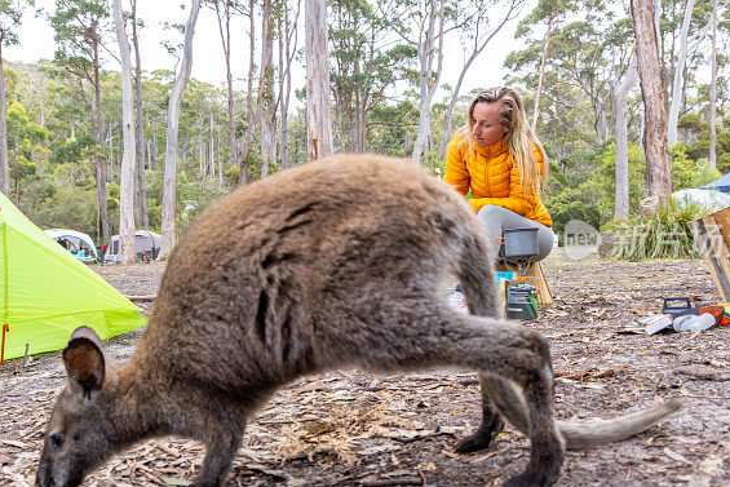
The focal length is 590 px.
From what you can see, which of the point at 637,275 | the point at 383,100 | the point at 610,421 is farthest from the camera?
the point at 383,100

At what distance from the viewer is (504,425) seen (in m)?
2.77

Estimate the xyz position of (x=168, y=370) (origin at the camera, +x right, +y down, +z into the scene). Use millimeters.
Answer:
(-785, 505, 2338)

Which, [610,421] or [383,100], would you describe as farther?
[383,100]

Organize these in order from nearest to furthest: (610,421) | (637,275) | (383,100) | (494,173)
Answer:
(610,421), (494,173), (637,275), (383,100)

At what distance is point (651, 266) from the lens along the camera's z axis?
36.9ft

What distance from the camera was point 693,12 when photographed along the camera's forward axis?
32.6m

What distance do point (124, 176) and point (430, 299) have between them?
2095cm

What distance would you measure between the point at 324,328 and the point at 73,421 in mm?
1199

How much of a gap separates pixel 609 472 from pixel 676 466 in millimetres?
237

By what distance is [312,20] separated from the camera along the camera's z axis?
10341mm

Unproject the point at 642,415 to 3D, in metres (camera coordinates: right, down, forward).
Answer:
(1.13, 0.70, 2.50)

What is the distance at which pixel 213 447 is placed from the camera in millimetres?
2310

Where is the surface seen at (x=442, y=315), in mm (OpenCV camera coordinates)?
(262, 246, 2045)

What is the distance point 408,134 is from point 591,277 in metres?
32.1

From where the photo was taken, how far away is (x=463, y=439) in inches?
107

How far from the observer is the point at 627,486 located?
214 centimetres

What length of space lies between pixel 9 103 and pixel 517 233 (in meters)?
42.3

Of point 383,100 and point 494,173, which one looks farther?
point 383,100

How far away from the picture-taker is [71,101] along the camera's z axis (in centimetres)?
4025

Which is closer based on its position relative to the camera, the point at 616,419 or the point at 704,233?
the point at 616,419

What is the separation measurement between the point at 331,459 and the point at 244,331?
878mm

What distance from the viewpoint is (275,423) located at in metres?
3.28
